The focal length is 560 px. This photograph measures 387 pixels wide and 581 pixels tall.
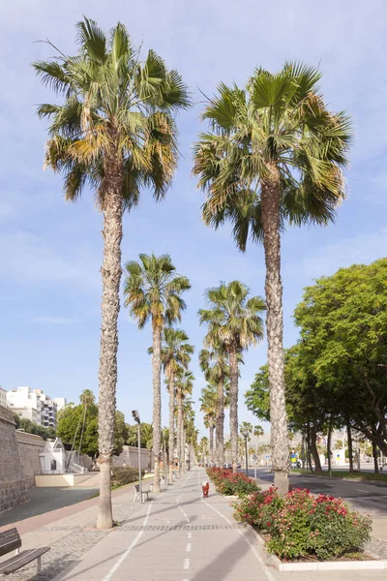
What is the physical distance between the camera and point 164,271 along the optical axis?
3562 cm

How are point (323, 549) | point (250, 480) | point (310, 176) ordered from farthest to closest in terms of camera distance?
point (250, 480), point (310, 176), point (323, 549)

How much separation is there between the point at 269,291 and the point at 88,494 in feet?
150

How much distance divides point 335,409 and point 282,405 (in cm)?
3561

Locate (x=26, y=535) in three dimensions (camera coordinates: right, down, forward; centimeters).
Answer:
(-508, 747, 1694)

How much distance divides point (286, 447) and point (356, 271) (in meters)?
24.2

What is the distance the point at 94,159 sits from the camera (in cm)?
1772

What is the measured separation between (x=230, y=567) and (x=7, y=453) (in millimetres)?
33727

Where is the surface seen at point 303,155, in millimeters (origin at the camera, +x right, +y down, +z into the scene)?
(3017, -3708, 15273)

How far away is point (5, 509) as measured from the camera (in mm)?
34312

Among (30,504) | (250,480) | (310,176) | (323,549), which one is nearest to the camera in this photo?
(323,549)

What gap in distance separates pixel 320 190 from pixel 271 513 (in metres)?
8.97

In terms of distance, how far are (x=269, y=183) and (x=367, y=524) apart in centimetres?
879

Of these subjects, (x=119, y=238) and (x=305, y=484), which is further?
(x=305, y=484)

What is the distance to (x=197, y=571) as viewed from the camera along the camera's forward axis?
10.0 metres

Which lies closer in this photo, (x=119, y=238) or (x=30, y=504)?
(x=119, y=238)

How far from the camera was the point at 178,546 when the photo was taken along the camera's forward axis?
13.0 metres

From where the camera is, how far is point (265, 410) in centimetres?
5612

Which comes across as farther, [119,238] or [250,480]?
[250,480]

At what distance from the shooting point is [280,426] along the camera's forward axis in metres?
13.7

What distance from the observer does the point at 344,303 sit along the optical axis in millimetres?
34188

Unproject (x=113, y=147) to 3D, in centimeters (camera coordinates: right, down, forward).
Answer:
(-257, -460, 1792)

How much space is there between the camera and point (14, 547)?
10172 mm
